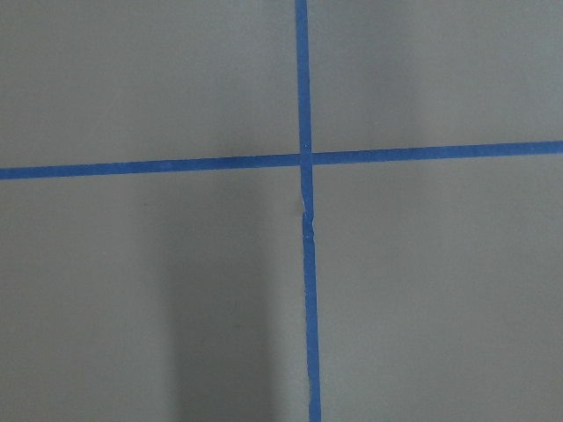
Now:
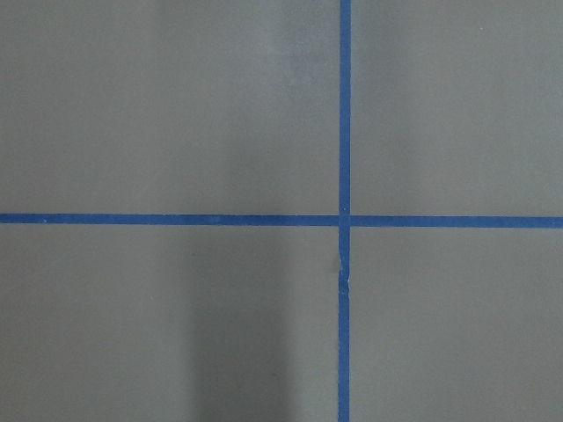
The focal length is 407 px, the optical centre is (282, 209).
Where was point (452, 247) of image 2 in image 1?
[423, 181]
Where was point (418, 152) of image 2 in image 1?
[383, 79]
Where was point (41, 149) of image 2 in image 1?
out of view
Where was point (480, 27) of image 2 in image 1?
out of view
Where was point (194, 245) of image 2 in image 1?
[146, 195]
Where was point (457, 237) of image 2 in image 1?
[429, 170]
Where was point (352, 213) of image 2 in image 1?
[314, 150]
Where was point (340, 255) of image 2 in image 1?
[303, 196]
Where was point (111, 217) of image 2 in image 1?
[54, 169]
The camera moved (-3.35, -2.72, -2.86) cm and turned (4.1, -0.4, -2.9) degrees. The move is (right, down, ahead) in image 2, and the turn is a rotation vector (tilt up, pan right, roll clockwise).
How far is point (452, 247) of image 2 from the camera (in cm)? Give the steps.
Same point in image 1: (423, 181)
Lens distortion: small
Corrected for the turn = (423, 181) rotated by (-4.1, 0.4, 2.9) degrees = (426, 217)
Shift in y = 217 − 247 = -30 px
Pixels from centre = 217 − 209 = 8 px
Depth = (focal length × move down − pixels from centre × move ahead) ÷ shift = (407 × (-2.72) − 8 × (-2.86)) ÷ (-30) = (-1107.04 − (-22.88)) ÷ (-30) = -1084.16 ÷ (-30) = 36.1 cm
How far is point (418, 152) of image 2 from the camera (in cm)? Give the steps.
Same point in image 1: (383, 79)
Lens distortion: small
Corrected for the turn = (383, 79) rotated by (-4.1, 0.4, 2.9) degrees = (390, 115)
Shift in y = 115 − 152 = -37 px
Pixels from centre = 115 − 209 = -94 px
Depth = (focal length × move down − pixels from centre × move ahead) ÷ shift = (407 × (-2.72) − (-94) × (-2.86)) ÷ (-37) = (-1107.04 − 268.84) ÷ (-37) = -1375.88 ÷ (-37) = 37.2 cm
